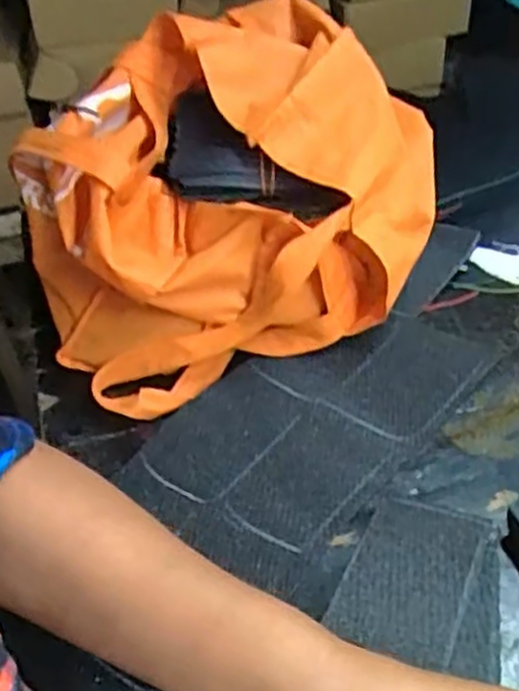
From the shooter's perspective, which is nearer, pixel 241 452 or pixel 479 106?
pixel 241 452

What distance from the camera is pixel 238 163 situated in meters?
0.514

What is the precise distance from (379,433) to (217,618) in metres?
0.214

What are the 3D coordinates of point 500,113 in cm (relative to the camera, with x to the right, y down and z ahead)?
(23.2, -22.2, 75.1)

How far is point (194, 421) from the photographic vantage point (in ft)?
1.619

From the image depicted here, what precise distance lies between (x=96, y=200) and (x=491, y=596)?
1.096ft

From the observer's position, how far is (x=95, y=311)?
0.538 metres

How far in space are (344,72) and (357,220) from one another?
0.356 ft

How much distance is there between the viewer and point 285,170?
49.3 centimetres

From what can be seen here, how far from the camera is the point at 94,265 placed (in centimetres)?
49.0

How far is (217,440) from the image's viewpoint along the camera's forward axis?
48.1cm

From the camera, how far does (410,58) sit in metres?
1.270

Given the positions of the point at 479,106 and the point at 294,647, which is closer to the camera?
the point at 294,647

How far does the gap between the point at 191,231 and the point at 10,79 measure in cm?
77.4

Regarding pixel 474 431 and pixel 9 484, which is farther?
pixel 474 431

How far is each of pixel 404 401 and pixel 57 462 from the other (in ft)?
0.770

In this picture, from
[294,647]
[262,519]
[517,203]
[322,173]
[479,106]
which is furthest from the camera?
[479,106]

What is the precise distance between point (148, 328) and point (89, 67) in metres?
0.693

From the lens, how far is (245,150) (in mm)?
509

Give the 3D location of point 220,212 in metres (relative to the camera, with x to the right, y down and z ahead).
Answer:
(-0.025, -0.082, 0.483)

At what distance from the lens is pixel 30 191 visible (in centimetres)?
54.8

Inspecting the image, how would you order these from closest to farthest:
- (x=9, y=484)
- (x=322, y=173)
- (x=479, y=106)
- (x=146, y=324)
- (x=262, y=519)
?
(x=9, y=484) → (x=262, y=519) → (x=322, y=173) → (x=146, y=324) → (x=479, y=106)

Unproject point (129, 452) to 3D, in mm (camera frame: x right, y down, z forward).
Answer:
(-84, 70, 482)
